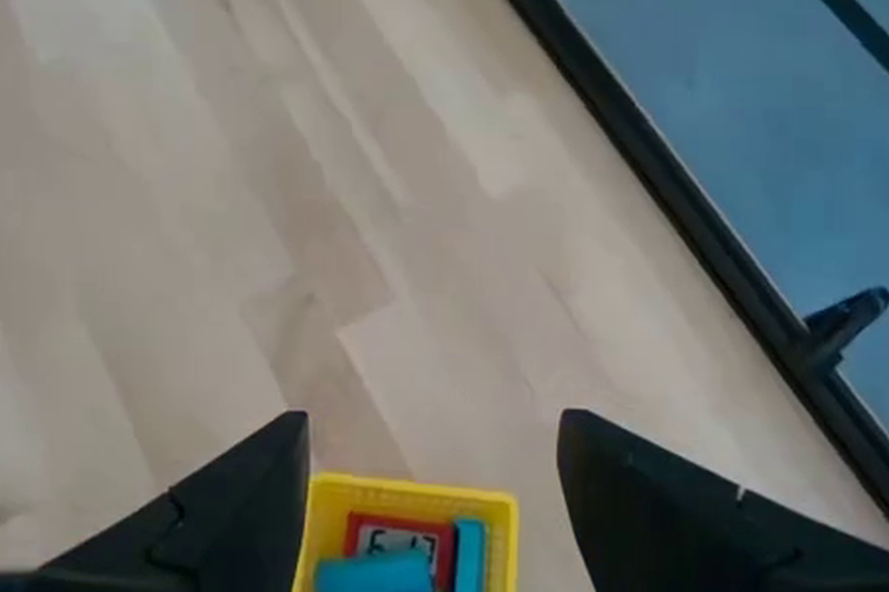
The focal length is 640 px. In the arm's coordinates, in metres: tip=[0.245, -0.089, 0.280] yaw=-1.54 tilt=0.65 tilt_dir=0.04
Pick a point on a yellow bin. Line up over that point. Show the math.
Yellow bin: pixel (404, 498)
Going straight down, the gripper lands at: (403, 497)
Gap right in the image ≈ 0.001 m
Gap up in the image ≈ 0.000 m
Image right, in the arm's axes = (cos(yaw), sin(yaw)) = (cos(-1.54), sin(-1.54)) = (0.031, -1.000)
Image up, in the arm's axes = (-sin(yaw), cos(yaw)) = (1.000, 0.031)
Move = gap right × image right + gap up × image up = 0.001 × (0.031, -1.000) + 0.000 × (1.000, 0.031) = (0.000, -0.001) m
New position = tip + move = (0.245, -0.089) + (0.000, -0.001) = (0.245, -0.090) m
Distance to move = √(0.000² + (-0.001)²) = 0.001 m
Lined up to begin with (within 0.02 m)? 0.001 < 0.02, so yes
